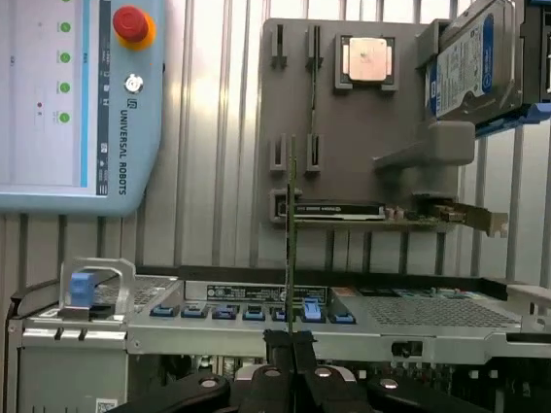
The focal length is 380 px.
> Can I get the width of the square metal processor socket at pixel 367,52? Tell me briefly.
About 4.0 cm.
